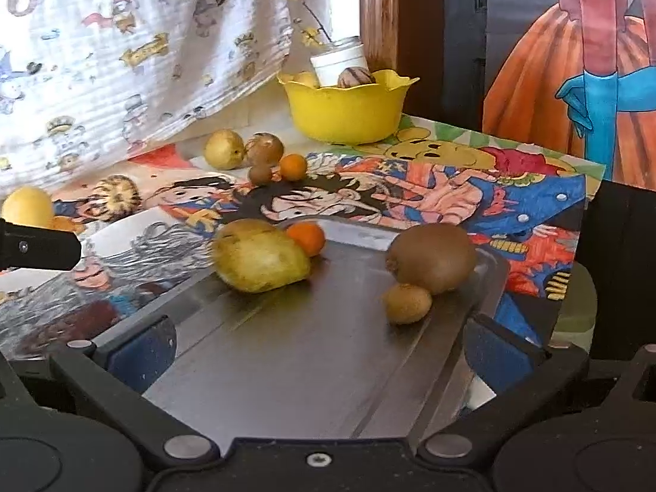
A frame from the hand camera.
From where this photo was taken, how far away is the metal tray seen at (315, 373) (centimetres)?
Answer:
23.5 cm
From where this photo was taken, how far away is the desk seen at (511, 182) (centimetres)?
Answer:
43.4 cm
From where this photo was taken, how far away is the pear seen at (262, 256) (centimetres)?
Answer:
28.9 cm
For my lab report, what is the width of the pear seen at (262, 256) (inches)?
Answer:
2.3 in
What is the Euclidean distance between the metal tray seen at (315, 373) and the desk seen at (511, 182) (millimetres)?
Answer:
308 mm
